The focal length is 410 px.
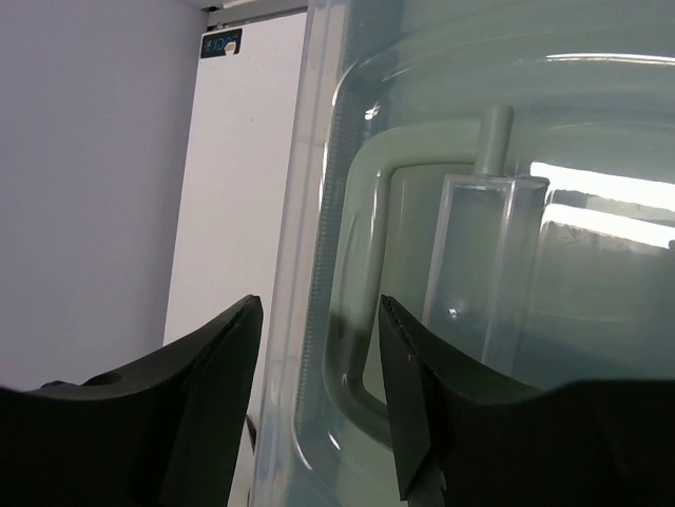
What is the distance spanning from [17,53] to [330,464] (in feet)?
2.087

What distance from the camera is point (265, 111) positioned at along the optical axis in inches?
21.08

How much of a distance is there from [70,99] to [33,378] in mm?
426

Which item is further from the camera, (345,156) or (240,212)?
(240,212)

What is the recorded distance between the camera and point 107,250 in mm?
663

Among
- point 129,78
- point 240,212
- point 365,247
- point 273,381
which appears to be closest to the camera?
point 365,247

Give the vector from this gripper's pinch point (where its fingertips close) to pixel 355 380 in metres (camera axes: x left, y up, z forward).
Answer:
(-0.013, -0.030, 0.011)

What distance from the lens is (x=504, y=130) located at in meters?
0.124

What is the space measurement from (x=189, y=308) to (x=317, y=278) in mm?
548

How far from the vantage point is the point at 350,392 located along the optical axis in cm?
15.8

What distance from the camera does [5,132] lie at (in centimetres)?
53.3

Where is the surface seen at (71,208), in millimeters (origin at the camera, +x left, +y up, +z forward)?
(398, 76, 610)

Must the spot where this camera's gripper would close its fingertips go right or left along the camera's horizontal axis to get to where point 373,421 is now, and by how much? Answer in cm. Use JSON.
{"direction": "right", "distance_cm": 1.9}

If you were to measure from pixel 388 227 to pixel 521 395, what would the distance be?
0.096m

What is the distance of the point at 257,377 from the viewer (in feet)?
1.792

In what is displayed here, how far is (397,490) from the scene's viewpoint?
15.2cm

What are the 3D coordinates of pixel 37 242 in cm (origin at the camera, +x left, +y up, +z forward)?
(43.4, 2.5, 59.0)

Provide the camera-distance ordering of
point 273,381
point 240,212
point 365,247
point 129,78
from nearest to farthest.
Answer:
point 365,247 < point 273,381 < point 240,212 < point 129,78

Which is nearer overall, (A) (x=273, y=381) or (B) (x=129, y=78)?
(A) (x=273, y=381)

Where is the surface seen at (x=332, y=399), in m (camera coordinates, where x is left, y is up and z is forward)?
(0.002, -0.056, 0.165)

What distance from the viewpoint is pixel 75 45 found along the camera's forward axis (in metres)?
0.560

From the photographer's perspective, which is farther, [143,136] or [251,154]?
[143,136]

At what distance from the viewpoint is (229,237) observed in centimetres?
59.1

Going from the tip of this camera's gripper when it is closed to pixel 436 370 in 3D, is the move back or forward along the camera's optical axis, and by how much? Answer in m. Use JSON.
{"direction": "back", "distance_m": 0.067}

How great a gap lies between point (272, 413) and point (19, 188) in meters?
0.459

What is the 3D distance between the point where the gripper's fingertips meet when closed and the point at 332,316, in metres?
0.018

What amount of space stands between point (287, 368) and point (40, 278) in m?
0.406
